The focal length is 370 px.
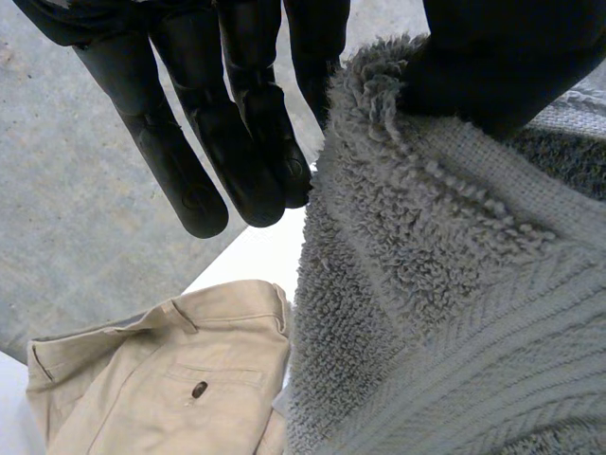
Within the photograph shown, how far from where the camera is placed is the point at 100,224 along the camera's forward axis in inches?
22.75

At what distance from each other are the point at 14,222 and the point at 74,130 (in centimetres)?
15.8

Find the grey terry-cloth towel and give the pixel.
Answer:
(426, 313)

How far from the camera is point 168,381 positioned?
351 mm

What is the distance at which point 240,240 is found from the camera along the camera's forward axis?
64.8 cm

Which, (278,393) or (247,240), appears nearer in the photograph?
(278,393)

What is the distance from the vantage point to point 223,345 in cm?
36.2

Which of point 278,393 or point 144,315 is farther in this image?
point 144,315

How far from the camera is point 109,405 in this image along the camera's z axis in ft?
1.17

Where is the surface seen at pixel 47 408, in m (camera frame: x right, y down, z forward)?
(-0.295, 0.204, 0.424)

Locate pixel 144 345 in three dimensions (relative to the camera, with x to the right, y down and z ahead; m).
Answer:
(-0.177, 0.127, 0.410)

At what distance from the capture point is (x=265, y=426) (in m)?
0.27

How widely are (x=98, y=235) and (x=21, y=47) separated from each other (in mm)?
273

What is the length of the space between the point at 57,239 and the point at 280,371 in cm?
44.7

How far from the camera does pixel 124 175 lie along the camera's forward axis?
57.8cm

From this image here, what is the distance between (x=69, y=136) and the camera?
53.9 centimetres

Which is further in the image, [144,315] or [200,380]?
[144,315]

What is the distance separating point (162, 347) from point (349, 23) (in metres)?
0.62
